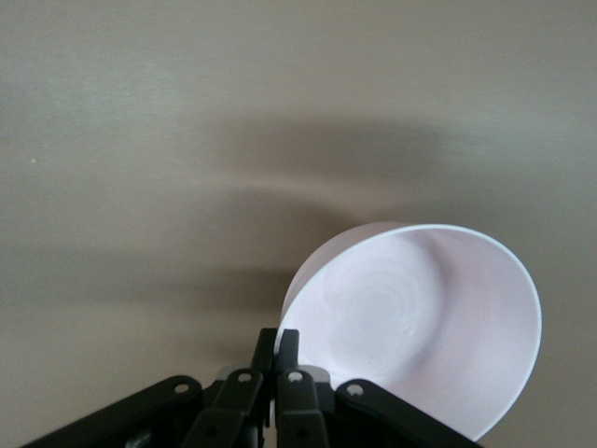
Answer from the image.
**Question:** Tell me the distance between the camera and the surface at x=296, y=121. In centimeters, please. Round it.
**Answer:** 21 centimeters

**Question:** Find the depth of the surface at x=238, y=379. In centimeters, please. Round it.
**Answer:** 12 centimeters

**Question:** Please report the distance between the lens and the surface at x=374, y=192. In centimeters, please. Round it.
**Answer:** 22 centimeters

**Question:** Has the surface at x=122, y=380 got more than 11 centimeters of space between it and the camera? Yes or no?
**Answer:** yes

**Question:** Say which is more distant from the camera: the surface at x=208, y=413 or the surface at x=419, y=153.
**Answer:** the surface at x=419, y=153

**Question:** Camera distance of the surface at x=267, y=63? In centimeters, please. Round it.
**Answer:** 20 centimeters

